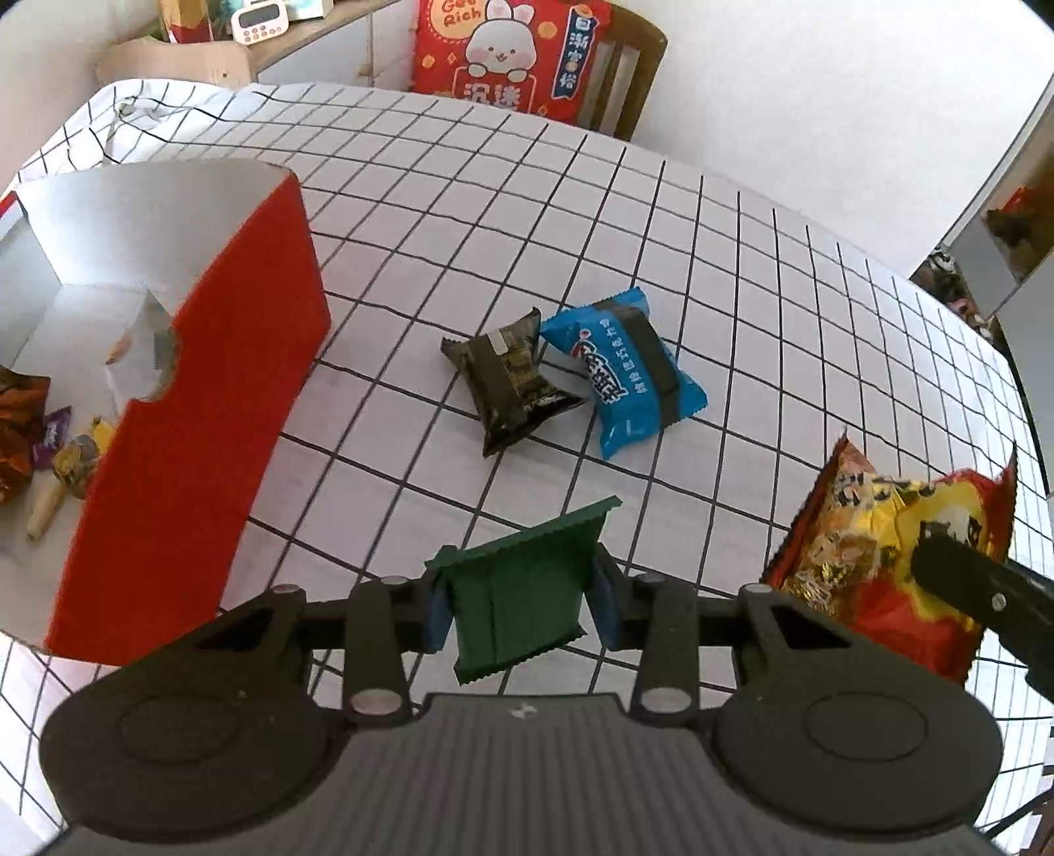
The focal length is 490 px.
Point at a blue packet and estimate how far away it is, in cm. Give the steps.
Pixel: (642, 390)
Opposite edges: (590, 305), (657, 432)
Size in pixels = sqrt((657 - 590)**2 + (432 - 305)**2) = 144 px
Physical size ~ 7.6 cm
Depth = focal length * physical size / size in pixels = 490 * 7.6 / 144 = 25.9 cm
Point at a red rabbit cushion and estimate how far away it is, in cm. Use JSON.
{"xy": [525, 58], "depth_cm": 69.9}
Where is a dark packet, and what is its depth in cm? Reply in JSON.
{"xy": [514, 400], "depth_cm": 22.6}
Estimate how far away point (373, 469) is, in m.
0.23
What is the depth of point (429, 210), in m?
0.32
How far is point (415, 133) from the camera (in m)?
0.37
